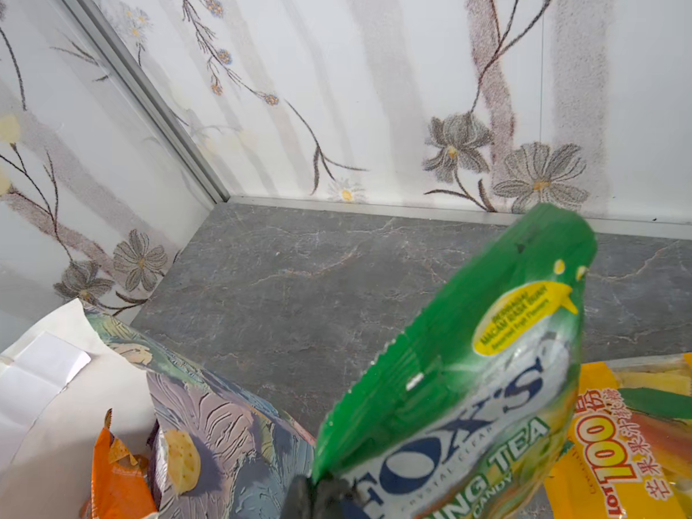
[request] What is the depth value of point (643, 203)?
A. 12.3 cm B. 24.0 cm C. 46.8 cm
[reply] C
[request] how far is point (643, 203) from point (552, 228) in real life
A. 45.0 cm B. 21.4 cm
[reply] A
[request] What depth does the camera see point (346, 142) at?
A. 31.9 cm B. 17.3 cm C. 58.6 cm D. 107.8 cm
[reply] C
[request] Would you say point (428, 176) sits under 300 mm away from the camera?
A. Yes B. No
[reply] B
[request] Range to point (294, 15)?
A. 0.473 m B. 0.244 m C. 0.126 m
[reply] A
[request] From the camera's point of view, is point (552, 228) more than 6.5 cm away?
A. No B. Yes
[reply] B
